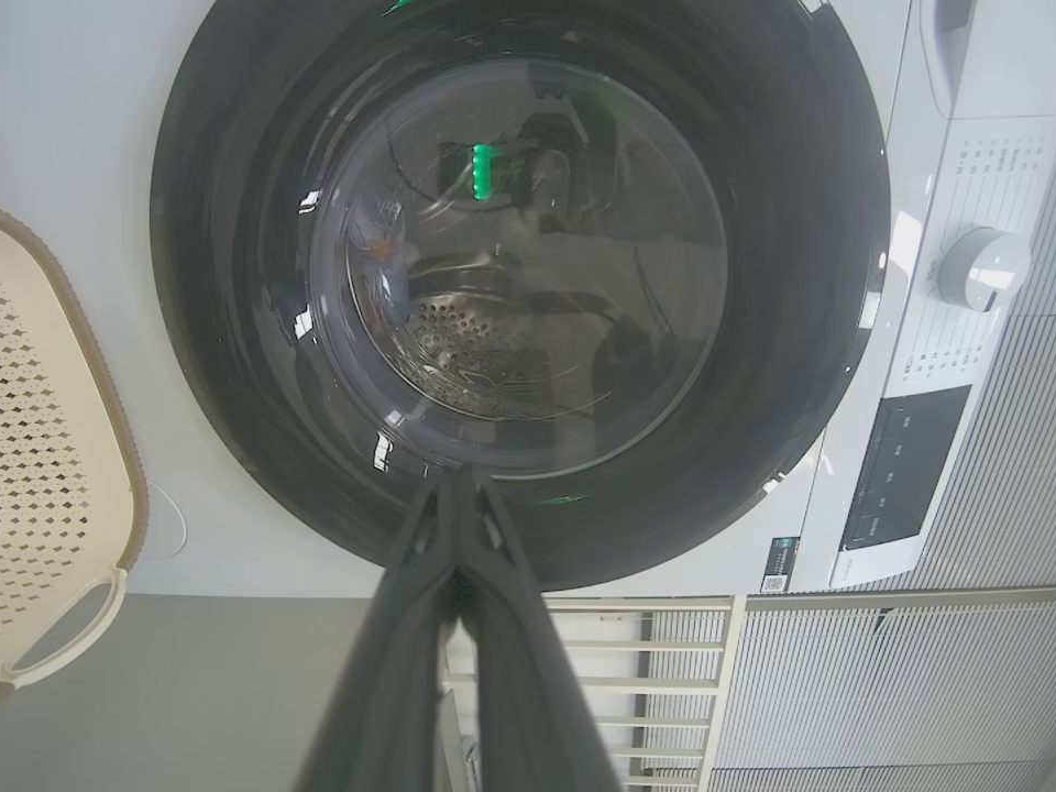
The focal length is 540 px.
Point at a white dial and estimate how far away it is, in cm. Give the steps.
Location: (982, 273)
Edges: (973, 309), (995, 229)
Apparent size = √((995 − 973)² + (309 − 229)²) = 83 px
Real size ≈ 5.3 cm
Depth = focal length × real size ÷ apparent size = 540 × 5.3 ÷ 83 = 34.5 cm
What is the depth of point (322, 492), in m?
0.42
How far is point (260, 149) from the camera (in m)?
0.34
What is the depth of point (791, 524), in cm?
43.9
